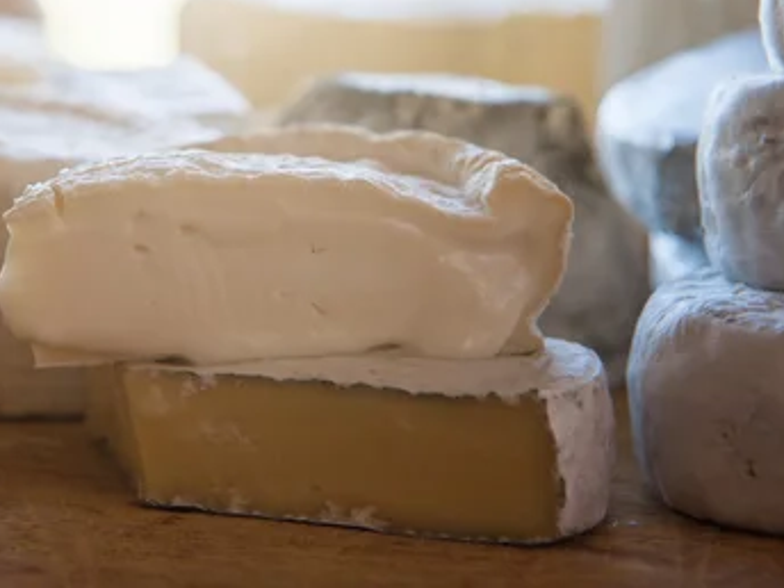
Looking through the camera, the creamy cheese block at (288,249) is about 49.0 centimetres away.
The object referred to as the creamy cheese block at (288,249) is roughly 11.1 centimetres long.
